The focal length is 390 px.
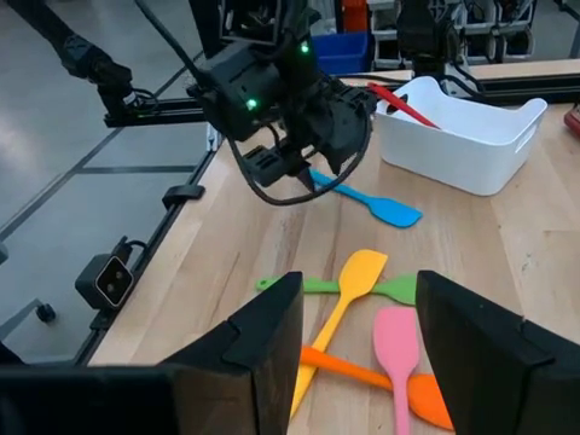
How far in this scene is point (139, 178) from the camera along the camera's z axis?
7.760 ft

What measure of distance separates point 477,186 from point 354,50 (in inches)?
80.14

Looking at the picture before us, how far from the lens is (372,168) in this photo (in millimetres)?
576

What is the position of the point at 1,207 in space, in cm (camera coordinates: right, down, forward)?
(-165.9, -5.9, 238.3)

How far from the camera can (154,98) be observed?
2.805 feet

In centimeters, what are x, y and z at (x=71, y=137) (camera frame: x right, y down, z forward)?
(-159.4, -59.1, 299.6)

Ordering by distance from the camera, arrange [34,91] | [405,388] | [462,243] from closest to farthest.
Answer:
[405,388]
[462,243]
[34,91]

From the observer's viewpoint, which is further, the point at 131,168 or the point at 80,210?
the point at 131,168

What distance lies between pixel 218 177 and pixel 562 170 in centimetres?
49.8

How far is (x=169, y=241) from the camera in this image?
53.2cm

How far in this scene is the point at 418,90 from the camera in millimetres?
591

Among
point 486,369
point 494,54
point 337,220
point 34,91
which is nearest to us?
point 486,369

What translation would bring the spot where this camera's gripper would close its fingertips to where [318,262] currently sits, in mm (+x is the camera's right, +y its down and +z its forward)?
(14, 33, 345)

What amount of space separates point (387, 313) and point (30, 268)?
6.577ft

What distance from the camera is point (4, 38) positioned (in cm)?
502.5

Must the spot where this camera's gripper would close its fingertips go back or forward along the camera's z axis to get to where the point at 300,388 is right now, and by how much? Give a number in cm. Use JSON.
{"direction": "forward", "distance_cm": 22.9}

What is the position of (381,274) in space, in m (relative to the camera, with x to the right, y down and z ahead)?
(0.100, 0.063, 0.421)

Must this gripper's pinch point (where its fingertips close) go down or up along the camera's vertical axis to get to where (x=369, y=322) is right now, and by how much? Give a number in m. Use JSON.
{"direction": "down", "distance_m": 0.084}

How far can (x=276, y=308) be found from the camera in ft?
0.26

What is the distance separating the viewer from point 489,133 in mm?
545

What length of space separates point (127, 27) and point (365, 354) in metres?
5.31

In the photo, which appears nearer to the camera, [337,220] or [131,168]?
[337,220]

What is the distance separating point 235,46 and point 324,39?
7.089ft

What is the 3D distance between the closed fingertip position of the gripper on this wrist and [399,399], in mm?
246

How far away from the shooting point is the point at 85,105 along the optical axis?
3.45m

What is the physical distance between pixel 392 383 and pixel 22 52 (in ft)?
19.37

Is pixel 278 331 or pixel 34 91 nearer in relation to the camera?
pixel 278 331
